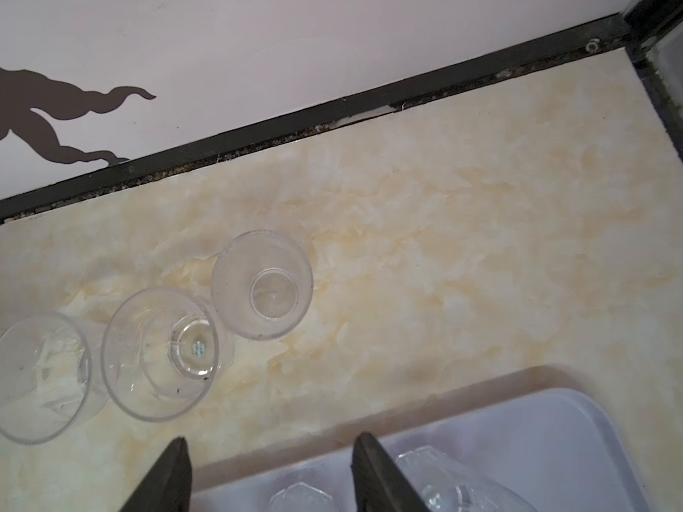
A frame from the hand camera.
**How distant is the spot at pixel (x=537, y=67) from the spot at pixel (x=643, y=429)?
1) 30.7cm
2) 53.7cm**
1)

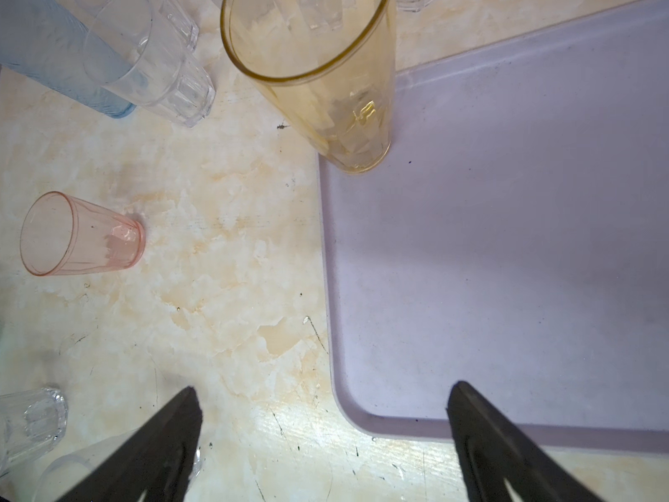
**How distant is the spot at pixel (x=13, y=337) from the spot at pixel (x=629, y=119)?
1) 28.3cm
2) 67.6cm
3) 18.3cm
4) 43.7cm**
2)

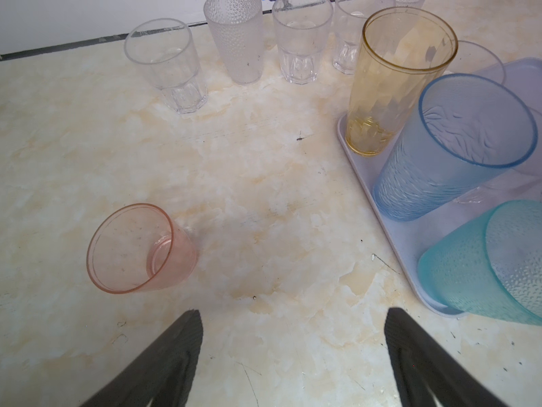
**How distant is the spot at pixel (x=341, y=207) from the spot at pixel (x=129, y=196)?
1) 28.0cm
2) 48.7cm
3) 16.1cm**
1)

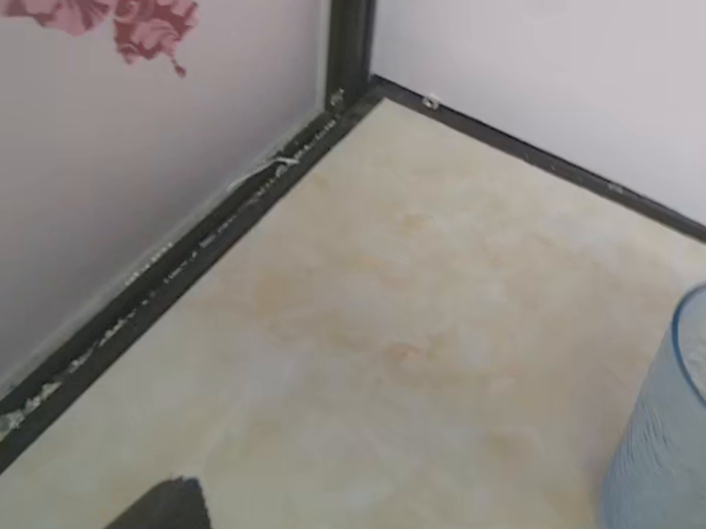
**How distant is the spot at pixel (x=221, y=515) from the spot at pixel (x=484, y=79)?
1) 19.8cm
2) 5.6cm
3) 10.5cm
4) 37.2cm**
4)

